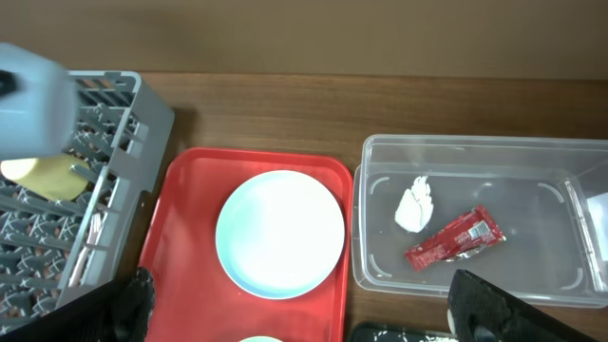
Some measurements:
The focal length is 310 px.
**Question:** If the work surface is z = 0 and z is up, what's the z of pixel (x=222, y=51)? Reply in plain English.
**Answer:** Its height is 5.6 cm.

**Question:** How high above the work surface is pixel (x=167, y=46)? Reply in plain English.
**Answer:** It's 6.5 cm up.

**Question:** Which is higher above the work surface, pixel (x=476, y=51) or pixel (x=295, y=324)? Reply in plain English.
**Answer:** It's pixel (x=476, y=51).

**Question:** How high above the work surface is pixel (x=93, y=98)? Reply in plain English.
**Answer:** Its height is 5.2 cm.

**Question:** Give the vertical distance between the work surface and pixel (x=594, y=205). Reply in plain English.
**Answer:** It's 3.2 cm up.

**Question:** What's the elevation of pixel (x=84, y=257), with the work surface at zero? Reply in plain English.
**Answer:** It's 8.2 cm up.

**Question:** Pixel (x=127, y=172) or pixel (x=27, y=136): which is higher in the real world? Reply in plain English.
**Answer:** Pixel (x=27, y=136) is higher.

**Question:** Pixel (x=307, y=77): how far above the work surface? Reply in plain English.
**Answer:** Its height is 0.0 cm.

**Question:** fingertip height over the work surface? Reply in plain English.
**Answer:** The tips are 35.3 cm up.

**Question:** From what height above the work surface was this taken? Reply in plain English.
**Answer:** It's 45.3 cm up.

